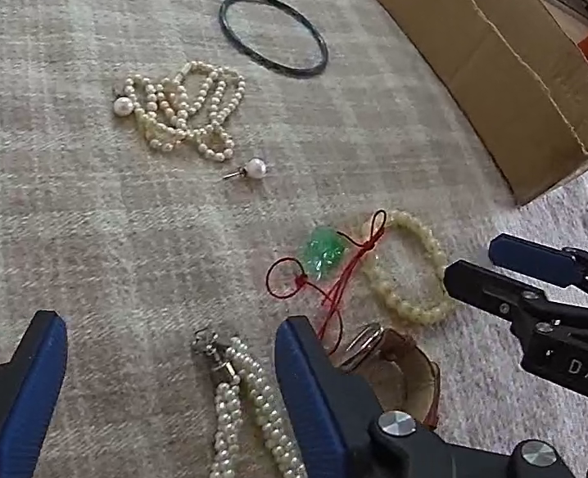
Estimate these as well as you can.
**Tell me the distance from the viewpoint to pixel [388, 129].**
roughly 11.3 in

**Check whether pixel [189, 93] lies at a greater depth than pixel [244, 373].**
yes

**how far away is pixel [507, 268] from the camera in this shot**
roughly 10.8 in

